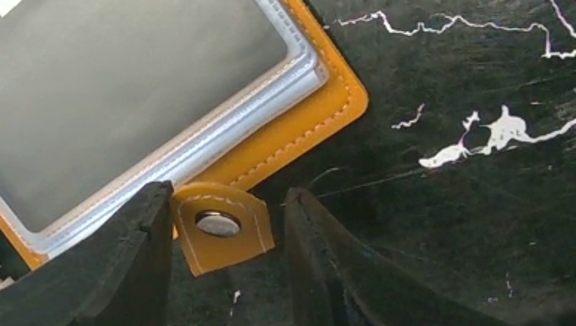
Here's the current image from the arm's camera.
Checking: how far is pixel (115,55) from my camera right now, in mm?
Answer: 152 mm
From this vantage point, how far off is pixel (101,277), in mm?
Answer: 89 mm
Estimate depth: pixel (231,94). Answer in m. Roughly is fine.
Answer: 0.15 m
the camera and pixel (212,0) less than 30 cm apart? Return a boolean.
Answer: true
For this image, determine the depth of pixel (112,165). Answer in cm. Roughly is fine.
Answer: 16 cm
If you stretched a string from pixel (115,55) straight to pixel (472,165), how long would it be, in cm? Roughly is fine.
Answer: 9 cm
